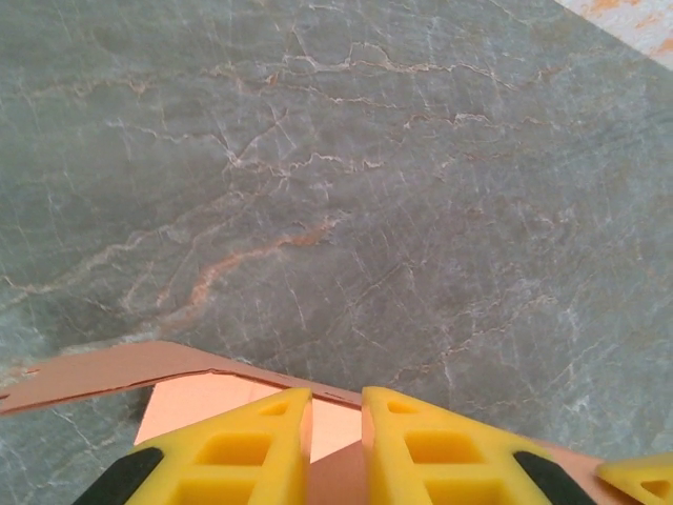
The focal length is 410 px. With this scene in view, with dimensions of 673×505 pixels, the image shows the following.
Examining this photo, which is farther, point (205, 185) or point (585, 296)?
point (585, 296)

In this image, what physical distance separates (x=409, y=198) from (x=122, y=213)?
166 mm

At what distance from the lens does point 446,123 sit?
0.959ft

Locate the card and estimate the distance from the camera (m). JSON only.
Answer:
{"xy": [201, 398], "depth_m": 0.180}

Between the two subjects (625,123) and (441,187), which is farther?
(625,123)

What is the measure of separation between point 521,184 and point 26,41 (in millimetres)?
320

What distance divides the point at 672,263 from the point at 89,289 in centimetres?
54.8

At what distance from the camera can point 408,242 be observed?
26.0 cm

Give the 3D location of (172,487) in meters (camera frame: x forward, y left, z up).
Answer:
(0.056, 0.022, -0.032)

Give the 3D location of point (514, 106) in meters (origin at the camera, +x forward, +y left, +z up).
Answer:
(0.337, -0.150, 0.120)

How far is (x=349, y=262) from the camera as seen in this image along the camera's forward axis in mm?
235

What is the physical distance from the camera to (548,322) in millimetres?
322

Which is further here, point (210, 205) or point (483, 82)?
point (483, 82)

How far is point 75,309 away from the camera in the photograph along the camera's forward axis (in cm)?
16.5

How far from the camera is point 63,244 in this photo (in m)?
0.17

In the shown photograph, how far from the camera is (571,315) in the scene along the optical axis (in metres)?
0.34

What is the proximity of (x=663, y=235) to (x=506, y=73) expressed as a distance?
275 millimetres

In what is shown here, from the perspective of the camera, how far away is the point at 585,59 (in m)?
0.41
